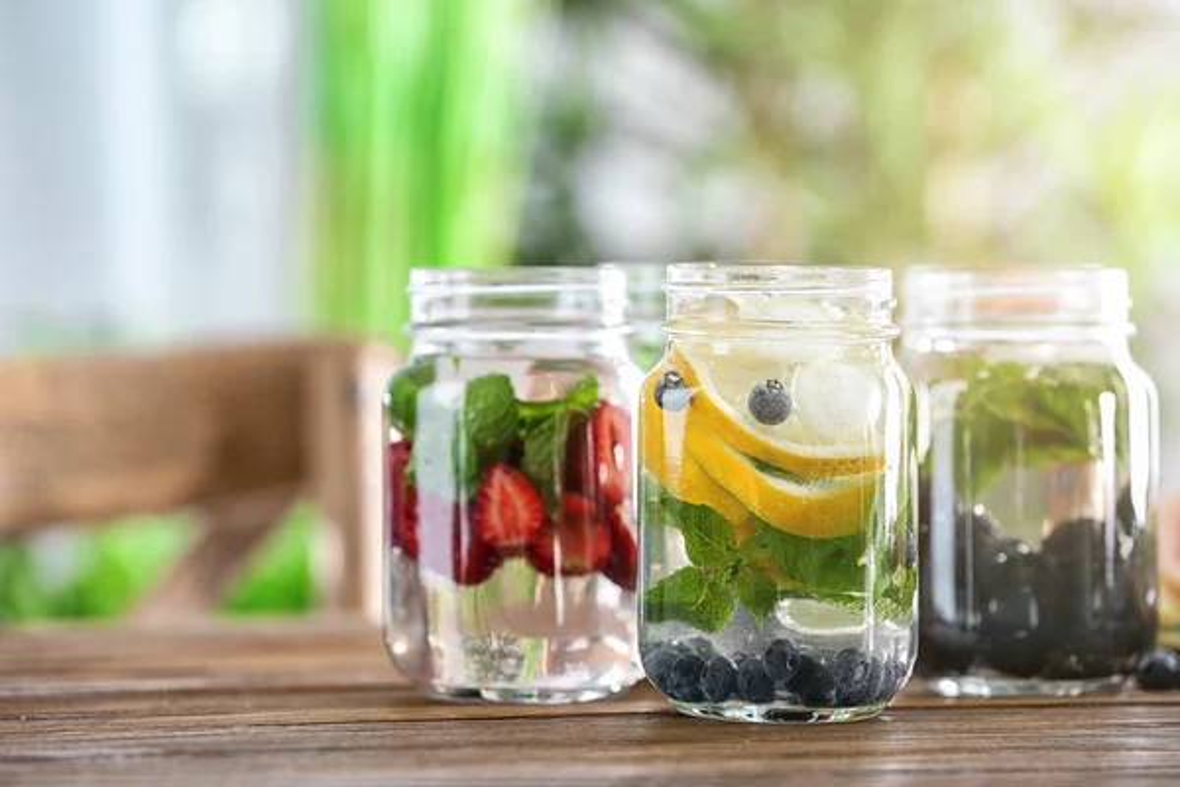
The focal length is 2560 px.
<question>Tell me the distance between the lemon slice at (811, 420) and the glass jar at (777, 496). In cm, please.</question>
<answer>In the real scene, the lemon slice at (811, 420) and the glass jar at (777, 496) are separated by 2.5 centimeters, point to point.</answer>
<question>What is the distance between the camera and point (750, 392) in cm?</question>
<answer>Point (750, 392) is at a depth of 73.2 centimeters.</answer>
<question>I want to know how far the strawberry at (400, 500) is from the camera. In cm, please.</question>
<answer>The strawberry at (400, 500) sits 79.2 centimeters from the camera.</answer>
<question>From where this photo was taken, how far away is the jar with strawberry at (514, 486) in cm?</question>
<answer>The jar with strawberry at (514, 486) sits 77.0 centimeters from the camera.</answer>
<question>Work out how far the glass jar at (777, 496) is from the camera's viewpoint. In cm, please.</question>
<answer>Along the camera's viewing axis, the glass jar at (777, 496) is 71.9 centimeters out.</answer>
